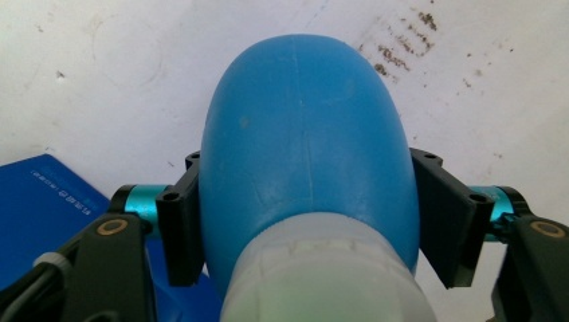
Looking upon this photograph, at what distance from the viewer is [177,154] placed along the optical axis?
0.229 meters

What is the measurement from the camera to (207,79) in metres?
0.214

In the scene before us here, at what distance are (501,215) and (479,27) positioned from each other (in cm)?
18.4

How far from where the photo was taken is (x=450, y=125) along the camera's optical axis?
224 mm

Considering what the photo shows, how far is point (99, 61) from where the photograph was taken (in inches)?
8.31

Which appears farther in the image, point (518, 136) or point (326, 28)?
point (518, 136)

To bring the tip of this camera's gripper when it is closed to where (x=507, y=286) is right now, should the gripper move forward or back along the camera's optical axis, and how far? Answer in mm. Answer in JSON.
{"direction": "back", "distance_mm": 45}

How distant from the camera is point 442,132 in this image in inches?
8.86

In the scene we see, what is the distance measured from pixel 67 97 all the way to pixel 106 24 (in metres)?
0.063

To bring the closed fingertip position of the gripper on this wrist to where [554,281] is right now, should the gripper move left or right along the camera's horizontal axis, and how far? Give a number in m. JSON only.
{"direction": "right", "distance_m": 0.042}

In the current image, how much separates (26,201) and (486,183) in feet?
1.100

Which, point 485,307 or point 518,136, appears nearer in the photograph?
point 518,136

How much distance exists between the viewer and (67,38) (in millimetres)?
207

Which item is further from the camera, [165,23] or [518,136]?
[518,136]

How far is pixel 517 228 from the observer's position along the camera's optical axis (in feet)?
0.227

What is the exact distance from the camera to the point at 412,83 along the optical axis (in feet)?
0.707

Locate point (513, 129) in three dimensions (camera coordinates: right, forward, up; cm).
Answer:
(17.8, 22.4, 2.5)

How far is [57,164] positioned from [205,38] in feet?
0.503

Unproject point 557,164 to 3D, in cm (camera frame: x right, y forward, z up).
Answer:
(21.9, 23.2, -0.3)

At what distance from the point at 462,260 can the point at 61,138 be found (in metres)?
0.271

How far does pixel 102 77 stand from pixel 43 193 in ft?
0.301

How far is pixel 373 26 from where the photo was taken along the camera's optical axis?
8.08 inches

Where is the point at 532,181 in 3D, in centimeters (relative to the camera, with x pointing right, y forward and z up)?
(20.2, 23.6, -1.7)

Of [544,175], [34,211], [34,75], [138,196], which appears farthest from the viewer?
[544,175]

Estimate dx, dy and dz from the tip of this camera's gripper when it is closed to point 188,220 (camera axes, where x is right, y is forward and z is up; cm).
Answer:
(-3.5, -3.6, -0.8)

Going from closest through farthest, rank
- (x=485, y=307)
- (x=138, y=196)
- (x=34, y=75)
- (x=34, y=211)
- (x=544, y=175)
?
1. (x=138, y=196)
2. (x=34, y=211)
3. (x=34, y=75)
4. (x=544, y=175)
5. (x=485, y=307)

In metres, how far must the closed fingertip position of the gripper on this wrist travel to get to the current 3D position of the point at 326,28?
0.138
